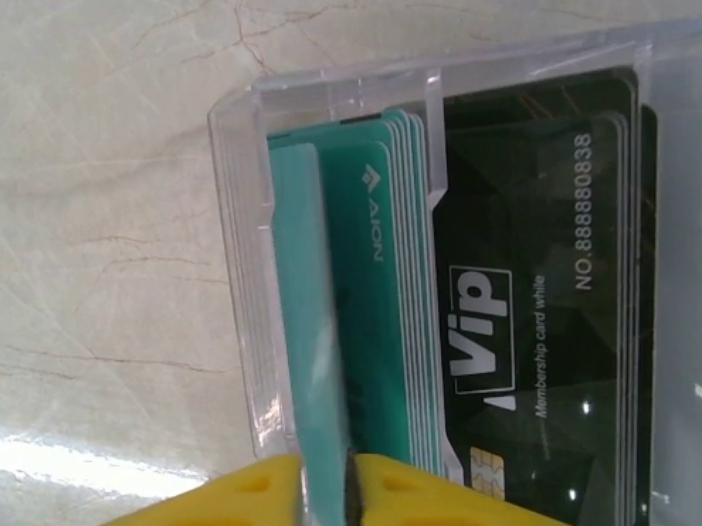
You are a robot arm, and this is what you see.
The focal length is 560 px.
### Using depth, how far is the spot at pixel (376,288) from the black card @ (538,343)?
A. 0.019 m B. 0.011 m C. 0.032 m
C. 0.032 m

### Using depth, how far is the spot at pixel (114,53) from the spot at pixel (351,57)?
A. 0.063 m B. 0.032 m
A. 0.063 m

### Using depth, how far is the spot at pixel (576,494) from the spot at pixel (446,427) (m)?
0.027 m

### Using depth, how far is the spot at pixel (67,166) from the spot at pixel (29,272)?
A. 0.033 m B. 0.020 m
A. 0.033 m

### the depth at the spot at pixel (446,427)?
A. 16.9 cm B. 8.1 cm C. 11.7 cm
C. 11.7 cm

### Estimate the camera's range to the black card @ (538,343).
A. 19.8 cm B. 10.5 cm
B. 10.5 cm

